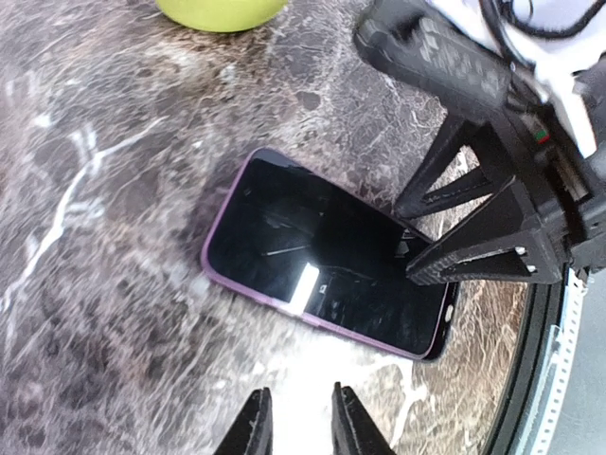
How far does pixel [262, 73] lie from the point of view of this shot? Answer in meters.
~0.196 meters.

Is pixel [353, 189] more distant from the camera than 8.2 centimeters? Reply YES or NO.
YES.

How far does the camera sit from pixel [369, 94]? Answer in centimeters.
~22.0 centimeters.

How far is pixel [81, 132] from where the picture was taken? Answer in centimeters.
~15.2 centimeters.

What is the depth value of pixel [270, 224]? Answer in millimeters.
~154 millimeters.

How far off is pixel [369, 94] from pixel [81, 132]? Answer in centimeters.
~19.3 centimeters.

